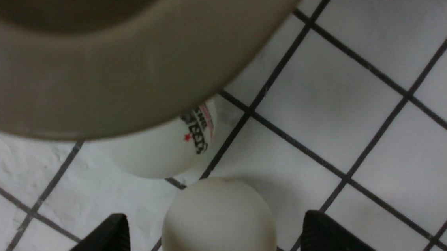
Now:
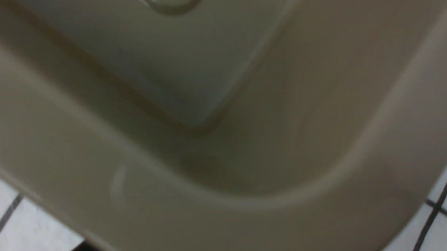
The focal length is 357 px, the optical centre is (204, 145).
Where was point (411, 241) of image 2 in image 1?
[367, 133]
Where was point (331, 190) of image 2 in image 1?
[141, 36]
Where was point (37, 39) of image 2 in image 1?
out of view
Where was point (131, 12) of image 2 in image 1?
out of view
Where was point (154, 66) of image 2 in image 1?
out of view
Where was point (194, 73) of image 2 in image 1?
out of view
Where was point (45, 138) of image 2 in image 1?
out of view
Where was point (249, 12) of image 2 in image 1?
out of view
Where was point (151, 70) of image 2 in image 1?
out of view
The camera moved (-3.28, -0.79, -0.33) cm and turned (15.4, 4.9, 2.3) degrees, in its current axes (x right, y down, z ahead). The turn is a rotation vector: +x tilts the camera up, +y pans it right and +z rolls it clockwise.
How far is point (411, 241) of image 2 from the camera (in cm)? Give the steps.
In image 1: (367, 133)
Lens distortion: small
Without the rotation = (367, 133) rotated by (-15.4, -4.9, -2.3) degrees = (336, 223)
Disparity in x = 336 − 411 = -75 px
Pixels from centre = 336 − 204 = 132 px
Depth = (focal length × move right − pixels from centre × move ahead) / disparity = (357 × (-3.28) − 132 × (-0.33)) / (-75) = (-1170.96 − (-43.56)) / (-75) = -1127.4 / (-75) = 15.0 cm
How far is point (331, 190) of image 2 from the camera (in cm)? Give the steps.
In image 1: (141, 36)
Lens distortion: small
Without the rotation = (141, 36) rotated by (-15.4, -4.9, -2.3) degrees = (110, 137)
Disparity in x = 110 − 331 = -221 px
Pixels from centre = 110 − 204 = -94 px
Depth = (focal length × move right − pixels from centre × move ahead) / disparity = (357 × (-3.28) − (-94) × (-0.33)) / (-221) = (-1170.96 − 31.02) / (-221) = -1201.98 / (-221) = 5.4 cm
